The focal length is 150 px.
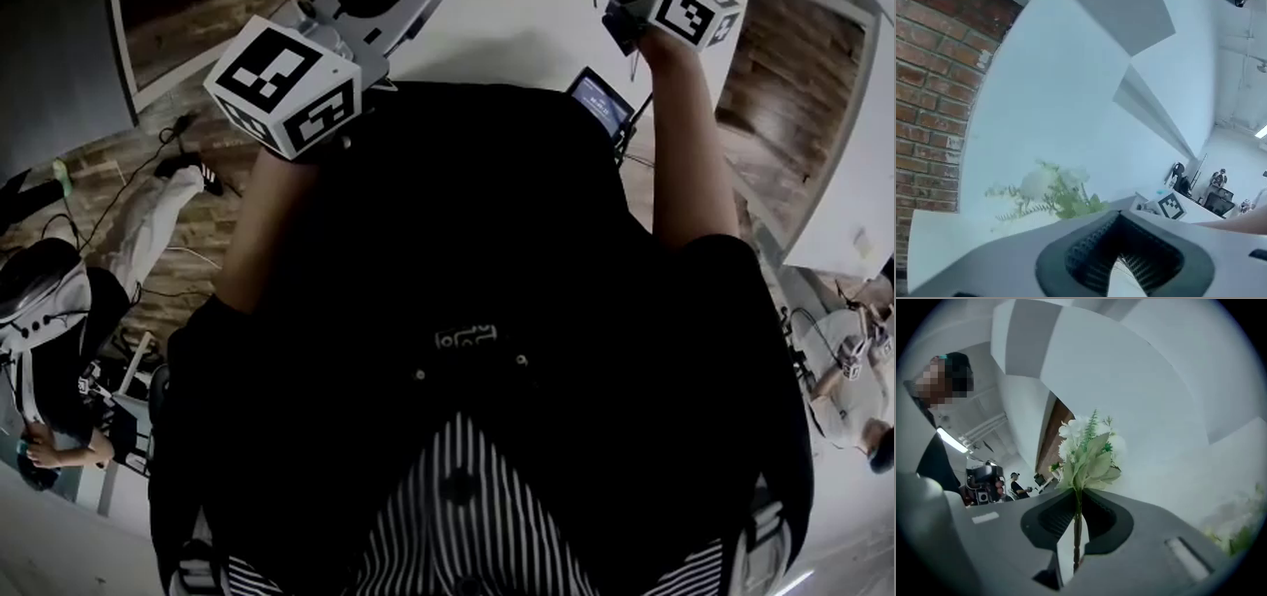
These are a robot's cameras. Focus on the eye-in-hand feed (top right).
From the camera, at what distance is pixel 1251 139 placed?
242.7 centimetres

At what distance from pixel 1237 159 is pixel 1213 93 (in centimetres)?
252.9

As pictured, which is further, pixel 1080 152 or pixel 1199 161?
pixel 1199 161

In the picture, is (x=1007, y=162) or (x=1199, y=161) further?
(x=1199, y=161)

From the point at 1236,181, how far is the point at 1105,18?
4780mm

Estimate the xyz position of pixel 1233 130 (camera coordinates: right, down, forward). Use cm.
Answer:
(432.5, -47.3, 279.4)

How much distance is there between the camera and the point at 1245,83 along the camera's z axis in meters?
1.377

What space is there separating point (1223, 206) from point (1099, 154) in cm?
234.2

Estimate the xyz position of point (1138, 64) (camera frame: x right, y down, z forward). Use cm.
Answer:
(24.9, -39.3, 58.1)

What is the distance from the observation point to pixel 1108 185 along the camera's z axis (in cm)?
114.1

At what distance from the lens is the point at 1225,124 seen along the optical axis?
2.838 meters

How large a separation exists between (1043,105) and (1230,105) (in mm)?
3981

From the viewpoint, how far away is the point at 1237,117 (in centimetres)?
235.6

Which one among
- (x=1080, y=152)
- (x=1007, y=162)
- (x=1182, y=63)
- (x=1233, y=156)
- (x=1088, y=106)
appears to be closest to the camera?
(x=1007, y=162)

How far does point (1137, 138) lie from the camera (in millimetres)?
1108

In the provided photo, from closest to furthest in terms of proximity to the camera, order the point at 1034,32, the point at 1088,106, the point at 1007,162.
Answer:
the point at 1034,32 < the point at 1007,162 < the point at 1088,106

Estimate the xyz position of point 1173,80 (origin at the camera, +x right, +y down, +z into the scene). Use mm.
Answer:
(622, -484, 824)

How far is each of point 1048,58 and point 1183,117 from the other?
4.592 feet

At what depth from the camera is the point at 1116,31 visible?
0.392 m

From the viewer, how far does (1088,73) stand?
1.476 feet

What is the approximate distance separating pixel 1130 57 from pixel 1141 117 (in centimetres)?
60.1

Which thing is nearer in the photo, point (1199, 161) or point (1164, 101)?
point (1164, 101)

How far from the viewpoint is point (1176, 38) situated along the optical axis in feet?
2.157
